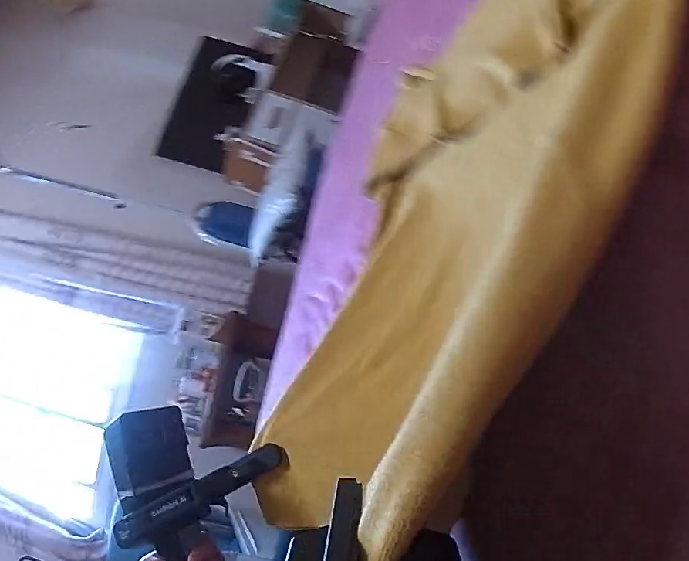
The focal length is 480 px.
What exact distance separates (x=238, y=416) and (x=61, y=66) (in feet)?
7.336

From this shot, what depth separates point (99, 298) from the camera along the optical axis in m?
1.911

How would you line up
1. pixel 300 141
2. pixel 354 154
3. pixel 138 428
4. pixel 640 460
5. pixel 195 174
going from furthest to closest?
pixel 195 174
pixel 300 141
pixel 354 154
pixel 138 428
pixel 640 460

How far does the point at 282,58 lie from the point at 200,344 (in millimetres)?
1414

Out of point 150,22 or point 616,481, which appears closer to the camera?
point 616,481

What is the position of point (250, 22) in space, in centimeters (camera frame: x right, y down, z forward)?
(-52.9, -146.3, 234.1)

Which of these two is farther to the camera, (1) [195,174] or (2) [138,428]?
(1) [195,174]

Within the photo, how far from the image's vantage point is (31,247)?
1852mm

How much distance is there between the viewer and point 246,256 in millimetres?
2151

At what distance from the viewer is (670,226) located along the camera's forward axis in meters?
0.162

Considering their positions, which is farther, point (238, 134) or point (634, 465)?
point (238, 134)

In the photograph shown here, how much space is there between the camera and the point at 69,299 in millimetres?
1871

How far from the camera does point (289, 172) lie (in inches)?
64.35

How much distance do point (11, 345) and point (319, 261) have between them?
1920 mm

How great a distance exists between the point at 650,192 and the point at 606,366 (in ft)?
0.266

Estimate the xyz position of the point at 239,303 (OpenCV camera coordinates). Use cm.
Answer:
(-46.0, 9.2, 205.0)

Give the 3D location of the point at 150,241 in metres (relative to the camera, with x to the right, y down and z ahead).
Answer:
(-0.896, -0.206, 2.081)

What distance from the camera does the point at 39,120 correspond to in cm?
211.0

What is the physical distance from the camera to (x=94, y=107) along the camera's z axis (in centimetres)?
222.9

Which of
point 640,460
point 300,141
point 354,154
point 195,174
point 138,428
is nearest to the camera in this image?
point 640,460

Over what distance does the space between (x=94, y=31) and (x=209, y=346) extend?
2.099 meters

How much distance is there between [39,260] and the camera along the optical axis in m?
1.855

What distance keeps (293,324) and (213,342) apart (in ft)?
3.474
